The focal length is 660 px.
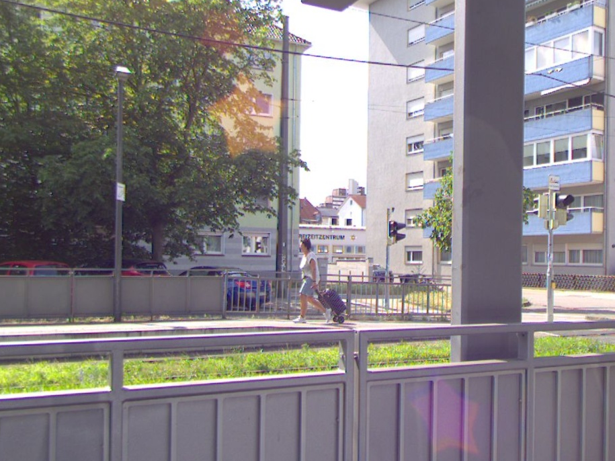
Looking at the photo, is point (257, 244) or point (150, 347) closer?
point (150, 347)

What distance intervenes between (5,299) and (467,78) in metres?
11.5

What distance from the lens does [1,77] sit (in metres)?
21.6

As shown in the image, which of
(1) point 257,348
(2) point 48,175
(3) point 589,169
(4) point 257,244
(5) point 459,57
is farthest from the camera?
(4) point 257,244

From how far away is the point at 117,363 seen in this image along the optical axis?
8924 millimetres

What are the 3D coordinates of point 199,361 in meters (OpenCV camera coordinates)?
(-1.46, 1.73, 9.18)

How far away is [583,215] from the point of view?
3463 centimetres

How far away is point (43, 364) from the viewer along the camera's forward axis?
896 cm

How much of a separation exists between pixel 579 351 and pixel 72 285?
9.01m

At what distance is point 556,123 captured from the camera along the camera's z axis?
120 feet

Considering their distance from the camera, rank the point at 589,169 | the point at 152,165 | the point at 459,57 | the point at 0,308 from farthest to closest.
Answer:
the point at 589,169
the point at 152,165
the point at 0,308
the point at 459,57

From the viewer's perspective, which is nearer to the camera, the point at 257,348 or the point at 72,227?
the point at 257,348

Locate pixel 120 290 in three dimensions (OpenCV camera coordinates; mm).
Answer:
(-3524, 1110, 13001)

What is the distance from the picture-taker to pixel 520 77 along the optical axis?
257 cm

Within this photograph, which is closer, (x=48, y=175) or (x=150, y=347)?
(x=150, y=347)

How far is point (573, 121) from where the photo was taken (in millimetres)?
35432

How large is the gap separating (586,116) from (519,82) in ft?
116

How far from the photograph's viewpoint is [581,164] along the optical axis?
34886 millimetres

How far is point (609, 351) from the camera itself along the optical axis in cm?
972

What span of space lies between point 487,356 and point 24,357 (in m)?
6.69

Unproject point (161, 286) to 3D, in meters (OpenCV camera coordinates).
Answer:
(-2.83, 1.07, 13.29)

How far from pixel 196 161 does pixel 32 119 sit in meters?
5.07

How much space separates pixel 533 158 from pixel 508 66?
131 feet
